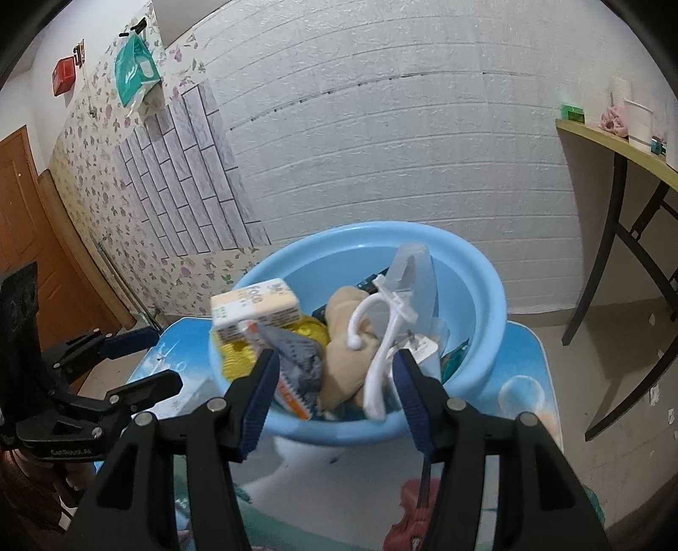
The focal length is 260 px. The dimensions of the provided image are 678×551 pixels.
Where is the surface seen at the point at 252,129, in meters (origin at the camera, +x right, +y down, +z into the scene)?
(-0.226, -0.426, 0.589)

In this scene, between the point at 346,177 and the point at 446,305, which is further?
the point at 346,177

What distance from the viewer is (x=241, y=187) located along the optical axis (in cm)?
72.0

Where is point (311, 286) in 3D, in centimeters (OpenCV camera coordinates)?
(-3.0, 0.1, 31.6)

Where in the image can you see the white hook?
(382, 339)

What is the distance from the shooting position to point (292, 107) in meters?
0.53

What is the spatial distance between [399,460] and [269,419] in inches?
4.64

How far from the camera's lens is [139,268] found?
3.769 ft

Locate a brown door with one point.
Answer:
(26, 237)

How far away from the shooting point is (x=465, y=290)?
208 millimetres

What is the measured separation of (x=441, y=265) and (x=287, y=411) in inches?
7.63

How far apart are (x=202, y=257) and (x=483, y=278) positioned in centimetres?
102.6

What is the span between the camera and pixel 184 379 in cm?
30.0

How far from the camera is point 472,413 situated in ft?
0.23

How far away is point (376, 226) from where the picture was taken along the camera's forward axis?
29.7 centimetres

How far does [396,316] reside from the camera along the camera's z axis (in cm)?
14.8

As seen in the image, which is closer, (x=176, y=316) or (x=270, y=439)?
(x=270, y=439)

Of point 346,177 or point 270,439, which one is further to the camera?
point 346,177

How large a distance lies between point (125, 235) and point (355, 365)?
4.669 feet
